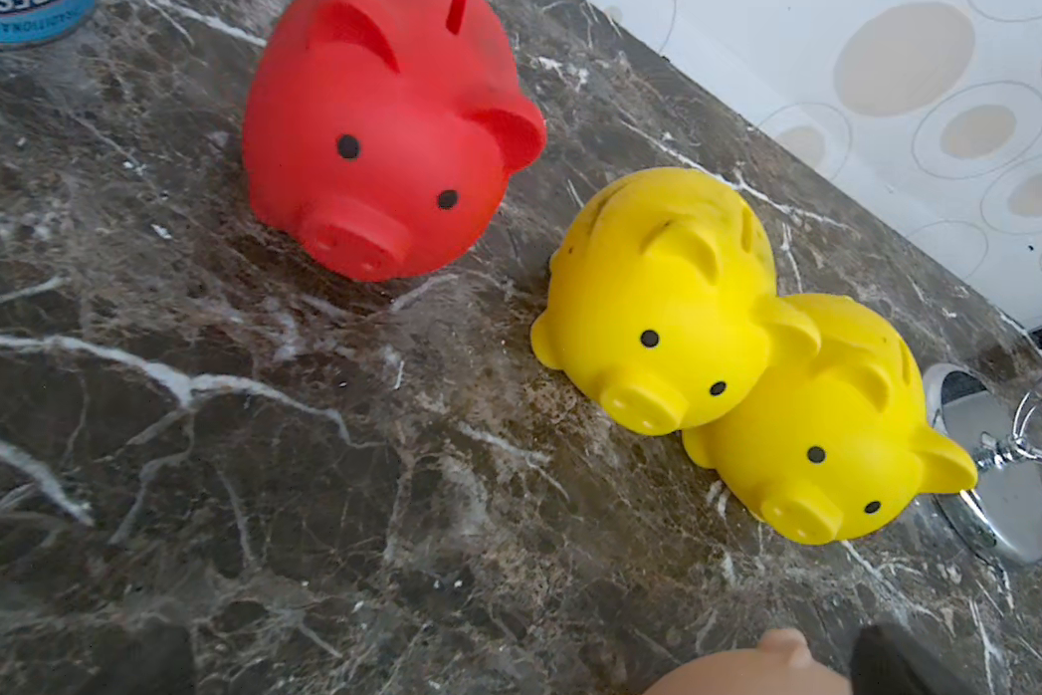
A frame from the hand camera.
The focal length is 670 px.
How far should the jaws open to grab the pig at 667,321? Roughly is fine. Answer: About 103 millimeters.
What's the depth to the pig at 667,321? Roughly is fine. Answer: About 263 millimeters.
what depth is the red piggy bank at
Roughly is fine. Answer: About 213 millimeters.
